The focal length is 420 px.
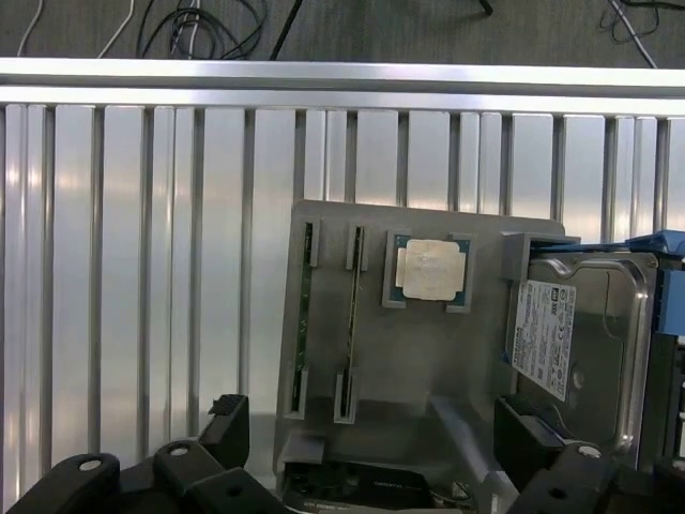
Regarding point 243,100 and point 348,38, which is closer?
point 243,100

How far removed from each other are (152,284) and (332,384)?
0.527 ft

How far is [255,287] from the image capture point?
32.6 cm

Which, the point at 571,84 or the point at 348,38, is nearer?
the point at 571,84

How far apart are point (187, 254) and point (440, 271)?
0.193 metres

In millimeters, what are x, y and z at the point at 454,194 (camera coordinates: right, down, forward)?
(88, -53, 327)

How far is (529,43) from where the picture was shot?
1156 mm

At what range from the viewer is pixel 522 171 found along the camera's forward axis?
32.1cm

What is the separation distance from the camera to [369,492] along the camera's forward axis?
0.266 meters

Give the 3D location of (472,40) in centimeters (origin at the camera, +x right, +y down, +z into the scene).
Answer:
(36.4, -61.6, 115.8)

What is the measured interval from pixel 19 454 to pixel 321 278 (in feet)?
0.919

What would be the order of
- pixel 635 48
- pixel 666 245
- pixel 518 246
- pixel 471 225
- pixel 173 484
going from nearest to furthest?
pixel 173 484, pixel 666 245, pixel 518 246, pixel 471 225, pixel 635 48

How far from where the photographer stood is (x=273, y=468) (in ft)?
1.068

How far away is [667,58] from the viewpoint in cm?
116.3

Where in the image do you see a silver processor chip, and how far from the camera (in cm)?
[430,269], 30.4 cm

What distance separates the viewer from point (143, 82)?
330mm

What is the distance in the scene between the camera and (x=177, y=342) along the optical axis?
12.96 inches

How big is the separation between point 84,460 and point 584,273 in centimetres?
22.2
